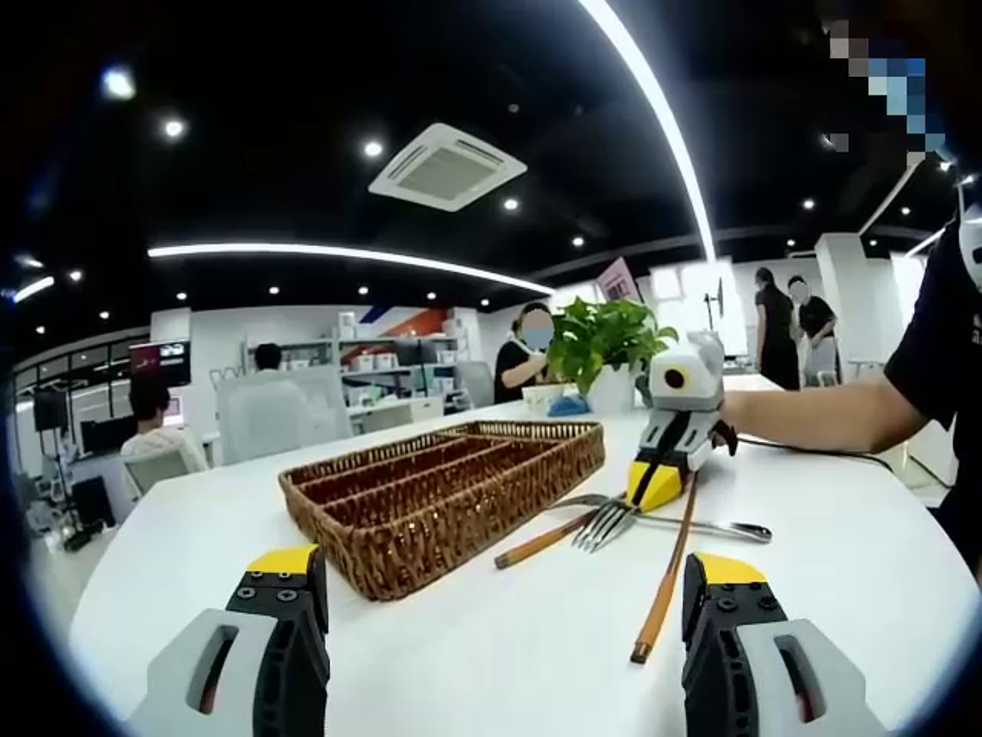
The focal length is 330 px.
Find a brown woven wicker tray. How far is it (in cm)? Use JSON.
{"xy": [390, 533], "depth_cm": 17.0}
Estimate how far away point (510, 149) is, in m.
2.010
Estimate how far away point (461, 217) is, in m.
3.025
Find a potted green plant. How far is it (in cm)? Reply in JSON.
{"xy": [602, 346], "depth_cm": 75.2}
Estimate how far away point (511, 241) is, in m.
3.797
